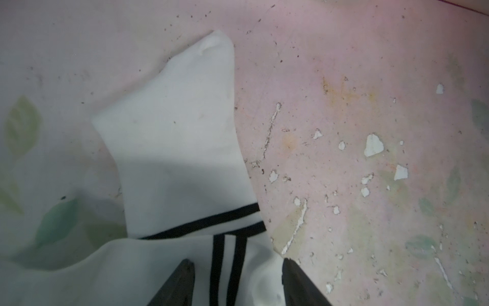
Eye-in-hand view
For the fingers to line up with the white sock at (172, 119), the hand should shift 4.2 centimeters left.
The forward offset of the white sock at (172, 119) from the gripper's fingertips along the gripper's pointing direction is 4.6 centimeters.
